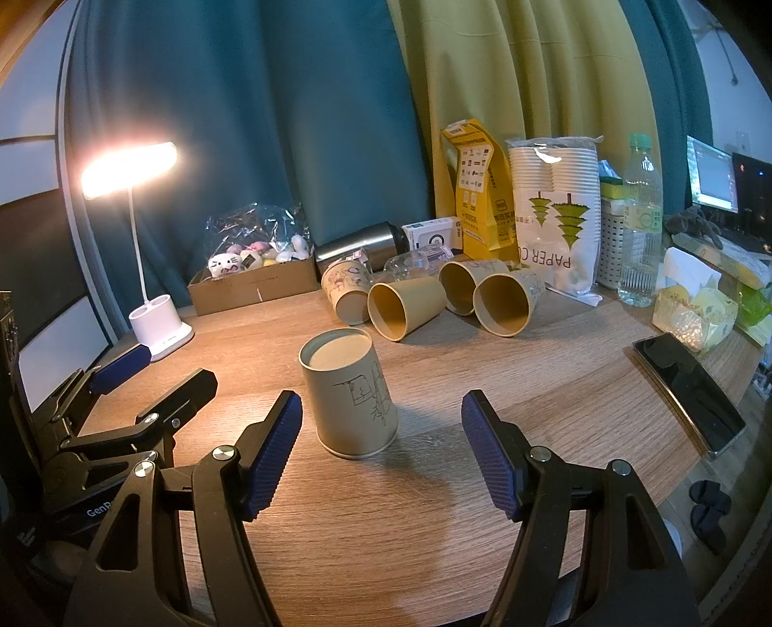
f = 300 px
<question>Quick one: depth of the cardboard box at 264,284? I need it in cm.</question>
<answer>52.6 cm</answer>
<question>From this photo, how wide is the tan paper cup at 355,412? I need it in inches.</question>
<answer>2.3 in</answer>
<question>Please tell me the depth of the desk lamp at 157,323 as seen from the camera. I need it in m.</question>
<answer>0.410 m</answer>
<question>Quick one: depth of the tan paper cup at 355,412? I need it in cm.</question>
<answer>20.2 cm</answer>
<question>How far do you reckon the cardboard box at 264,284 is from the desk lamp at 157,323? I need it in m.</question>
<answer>0.219 m</answer>
